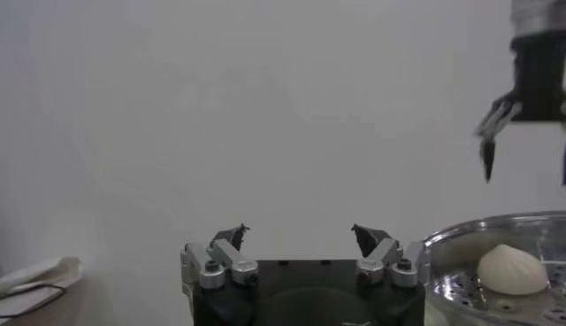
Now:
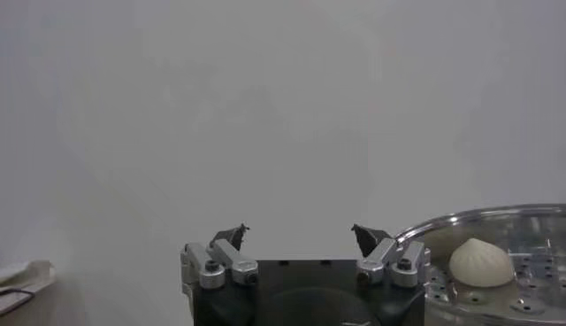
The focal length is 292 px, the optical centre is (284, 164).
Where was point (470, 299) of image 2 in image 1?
[501, 307]
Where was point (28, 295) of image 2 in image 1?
[60, 290]
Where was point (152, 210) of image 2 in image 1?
[175, 210]
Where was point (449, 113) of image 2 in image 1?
[474, 116]
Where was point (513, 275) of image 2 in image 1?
[546, 283]
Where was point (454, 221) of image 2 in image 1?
[482, 226]
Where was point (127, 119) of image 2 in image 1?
[153, 121]
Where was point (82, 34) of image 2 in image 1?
[111, 39]
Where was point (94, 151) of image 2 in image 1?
[120, 152]
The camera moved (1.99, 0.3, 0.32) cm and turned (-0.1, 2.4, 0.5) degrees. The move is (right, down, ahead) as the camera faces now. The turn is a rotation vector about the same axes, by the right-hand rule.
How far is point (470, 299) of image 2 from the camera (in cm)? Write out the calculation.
In image 1: (501, 307)
Lens distortion: small
Without the rotation = (501, 307) rotated by (0.1, -2.4, -0.5) degrees = (484, 300)
Disparity in x = 484 − 470 = 14 px
Pixels from centre = 484 − 284 = 200 px
Depth = (focal length × move right − pixels from centre × move ahead) / disparity = (292 × 1.99 − 200 × 0.32) / 14 = (581.08 − 64) / 14 = 517.08 / 14 = 36.9 cm
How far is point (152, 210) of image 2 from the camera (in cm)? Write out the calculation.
In image 1: (175, 210)
Lens distortion: small
Without the rotation = (175, 210) rotated by (0.1, -2.4, -0.5) degrees = (161, 211)
Disparity in x = 161 − 152 = 9 px, too small to triangulate
Estimated depth ≈ 61.8 cm
